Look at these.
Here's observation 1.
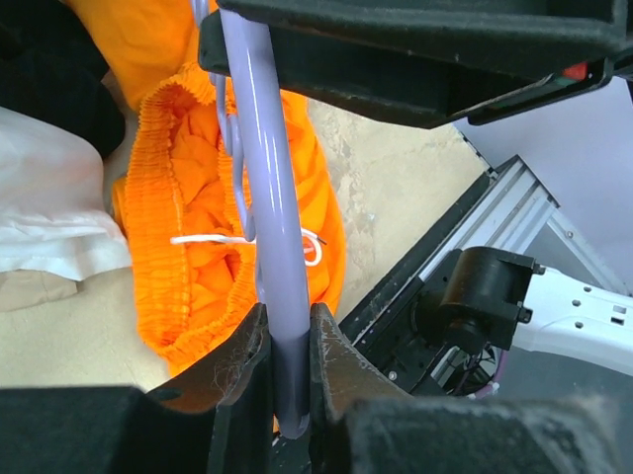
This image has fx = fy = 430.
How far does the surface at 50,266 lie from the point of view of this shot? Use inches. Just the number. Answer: 13.7
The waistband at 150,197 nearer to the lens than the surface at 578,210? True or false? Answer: True
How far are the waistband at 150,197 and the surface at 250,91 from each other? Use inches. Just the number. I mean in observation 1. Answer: 12.1
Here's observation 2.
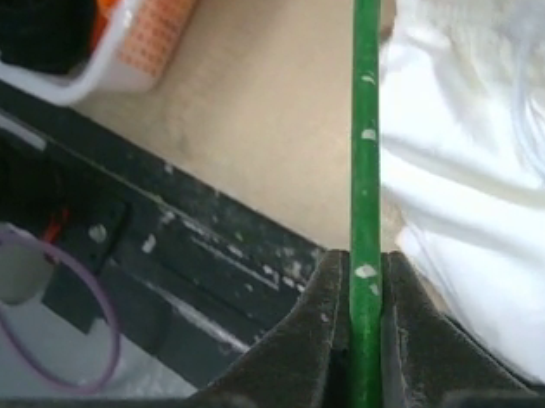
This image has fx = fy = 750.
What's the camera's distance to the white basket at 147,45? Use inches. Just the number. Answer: 25.0
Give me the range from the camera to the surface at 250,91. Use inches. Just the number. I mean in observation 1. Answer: 3.9
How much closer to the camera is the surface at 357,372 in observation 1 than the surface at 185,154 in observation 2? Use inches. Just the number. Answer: 22.6
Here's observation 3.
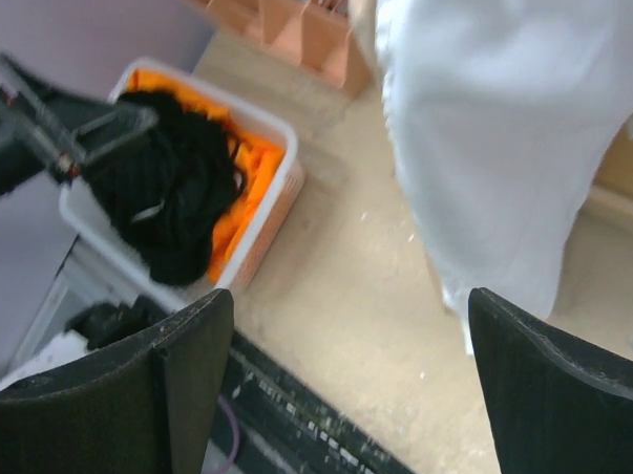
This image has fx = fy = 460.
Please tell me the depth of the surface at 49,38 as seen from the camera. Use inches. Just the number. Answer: 26.1
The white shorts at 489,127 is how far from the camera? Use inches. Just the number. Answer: 7.9
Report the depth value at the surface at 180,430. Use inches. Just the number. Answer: 4.2
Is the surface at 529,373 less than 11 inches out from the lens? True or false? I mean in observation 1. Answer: False
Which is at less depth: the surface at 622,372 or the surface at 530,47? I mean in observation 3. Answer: surface at 622,372
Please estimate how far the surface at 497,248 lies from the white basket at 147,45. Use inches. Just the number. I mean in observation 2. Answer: 13.2
